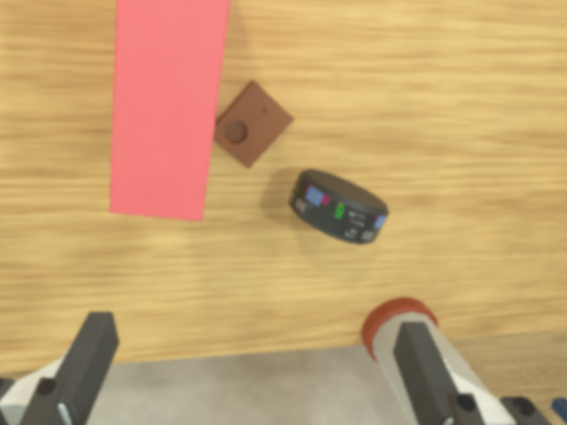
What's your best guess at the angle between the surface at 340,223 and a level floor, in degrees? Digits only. 17
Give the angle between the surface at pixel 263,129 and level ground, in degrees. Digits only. 0
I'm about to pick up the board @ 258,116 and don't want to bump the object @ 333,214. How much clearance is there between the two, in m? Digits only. 0.04
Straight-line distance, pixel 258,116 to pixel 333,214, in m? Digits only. 0.11
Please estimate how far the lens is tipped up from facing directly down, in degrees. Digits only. 28
